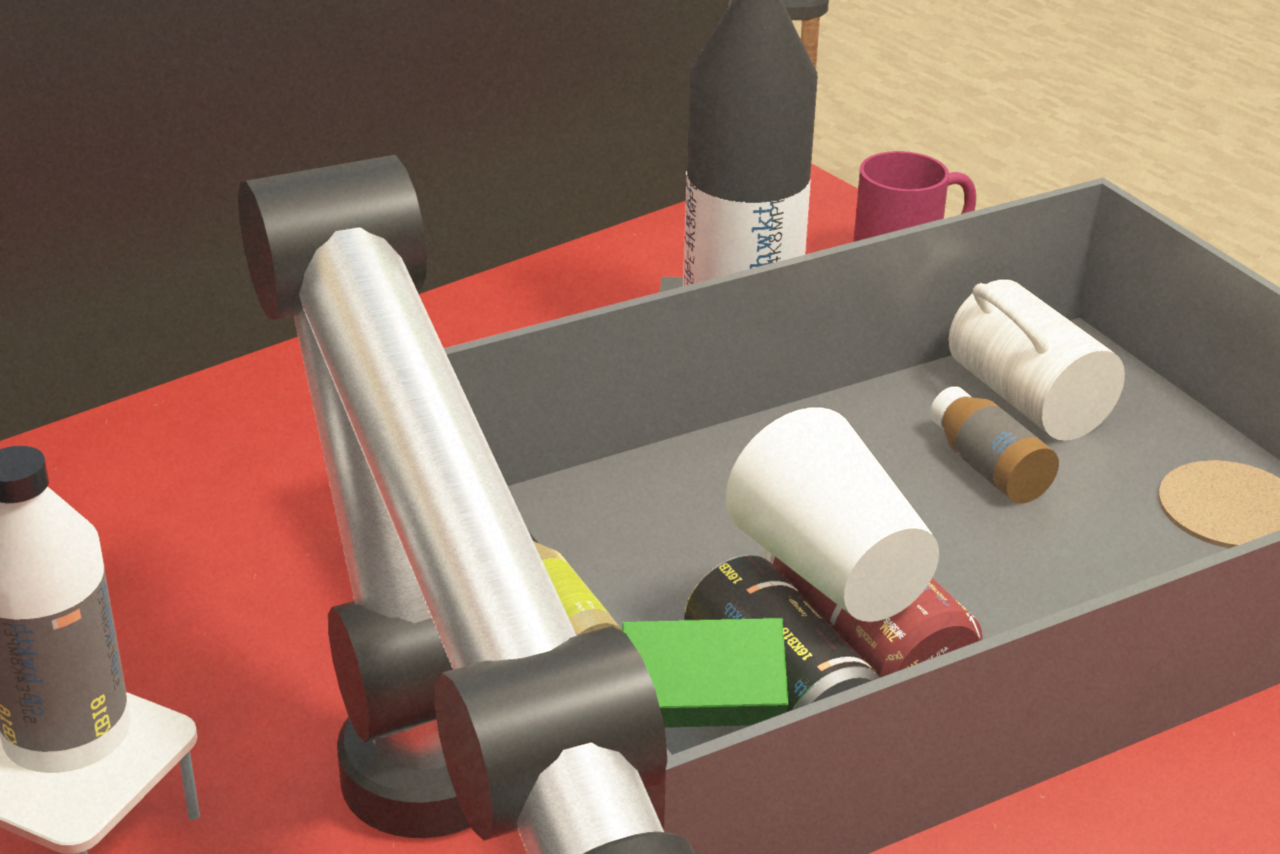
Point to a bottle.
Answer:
[995,445]

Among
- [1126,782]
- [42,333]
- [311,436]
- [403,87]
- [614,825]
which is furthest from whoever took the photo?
[403,87]

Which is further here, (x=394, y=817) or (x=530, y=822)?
(x=394, y=817)

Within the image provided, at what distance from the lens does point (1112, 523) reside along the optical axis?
1292 mm

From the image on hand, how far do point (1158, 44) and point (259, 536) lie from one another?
3.179 m

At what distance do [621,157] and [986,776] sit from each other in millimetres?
867

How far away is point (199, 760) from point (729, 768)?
32.9 cm

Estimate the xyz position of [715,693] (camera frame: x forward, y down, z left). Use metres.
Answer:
(1.038, 0.143, -0.041)

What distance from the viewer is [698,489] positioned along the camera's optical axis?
1316 millimetres

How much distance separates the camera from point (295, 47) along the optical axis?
1.508m

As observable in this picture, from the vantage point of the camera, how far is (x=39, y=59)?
4.529ft

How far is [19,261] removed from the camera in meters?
1.444

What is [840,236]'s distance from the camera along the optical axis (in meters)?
1.625

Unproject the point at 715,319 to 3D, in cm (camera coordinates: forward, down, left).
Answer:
(133.0, -7.4, -5.2)

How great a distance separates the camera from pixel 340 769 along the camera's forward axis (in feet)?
3.470

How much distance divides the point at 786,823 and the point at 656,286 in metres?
0.642

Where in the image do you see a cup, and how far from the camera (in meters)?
(832, 514), 1.063 meters

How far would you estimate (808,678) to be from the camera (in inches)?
41.93

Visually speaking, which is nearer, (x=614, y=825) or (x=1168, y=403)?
(x=614, y=825)
